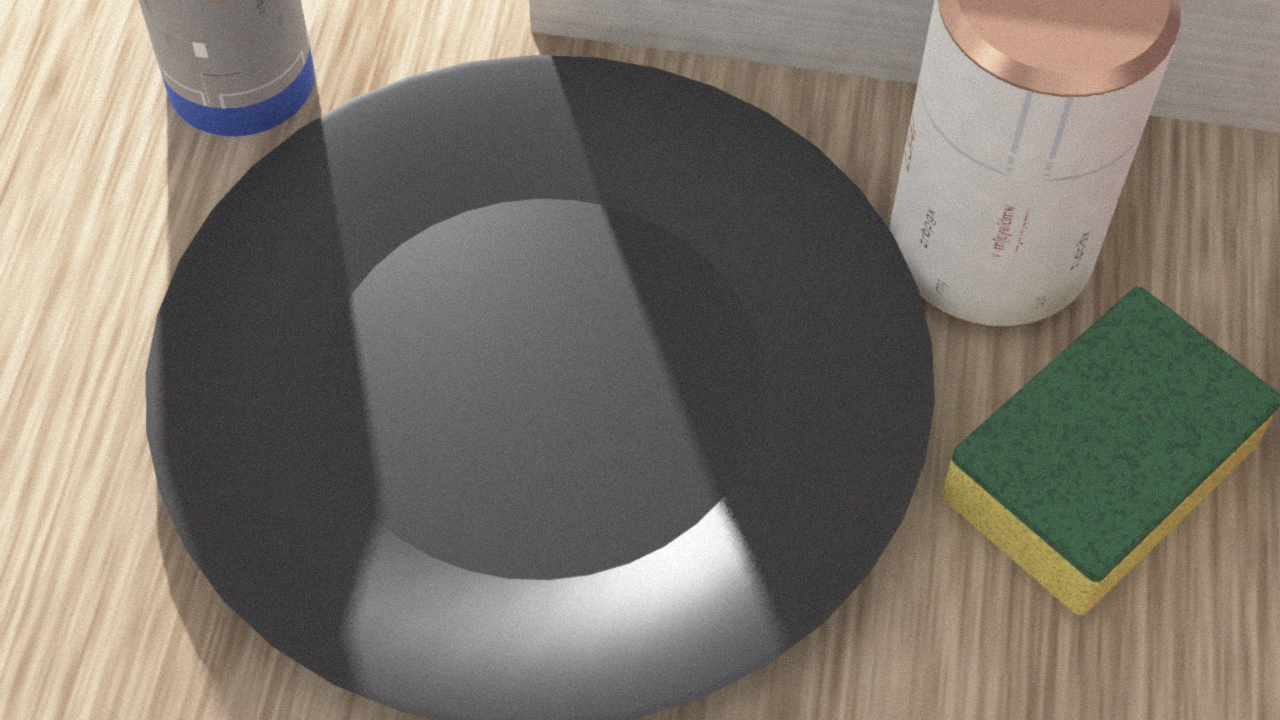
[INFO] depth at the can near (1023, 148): 21.4 inches
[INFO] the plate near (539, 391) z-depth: 23.9 inches
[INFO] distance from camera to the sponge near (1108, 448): 22.4 inches
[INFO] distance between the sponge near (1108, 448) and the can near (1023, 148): 3.6 inches
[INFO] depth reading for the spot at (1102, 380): 22.9 inches
